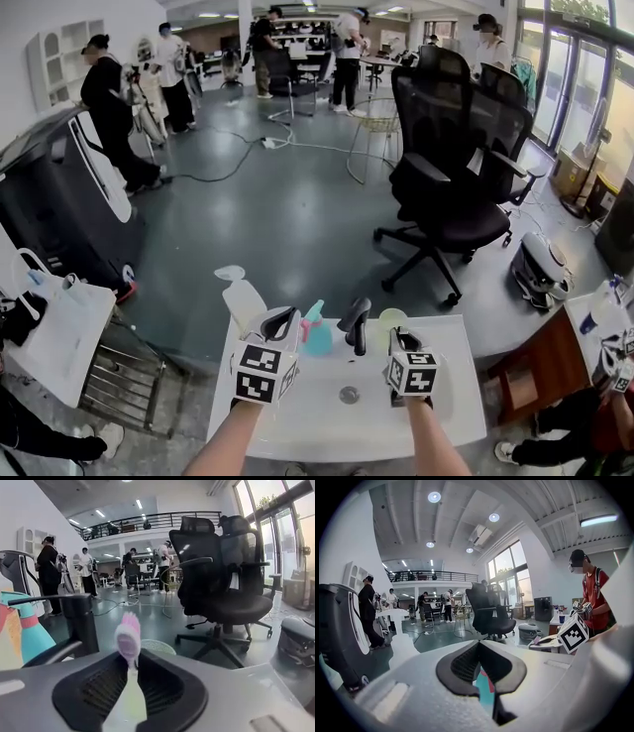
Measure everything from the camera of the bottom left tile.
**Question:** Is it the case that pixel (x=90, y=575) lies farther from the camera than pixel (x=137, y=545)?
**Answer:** no

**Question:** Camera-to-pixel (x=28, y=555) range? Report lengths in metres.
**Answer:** 0.8 m

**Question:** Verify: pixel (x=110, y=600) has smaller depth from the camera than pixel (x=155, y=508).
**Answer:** yes

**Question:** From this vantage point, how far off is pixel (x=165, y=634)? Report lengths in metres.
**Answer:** 1.3 m

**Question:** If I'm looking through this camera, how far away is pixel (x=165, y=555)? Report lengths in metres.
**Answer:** 2.9 m

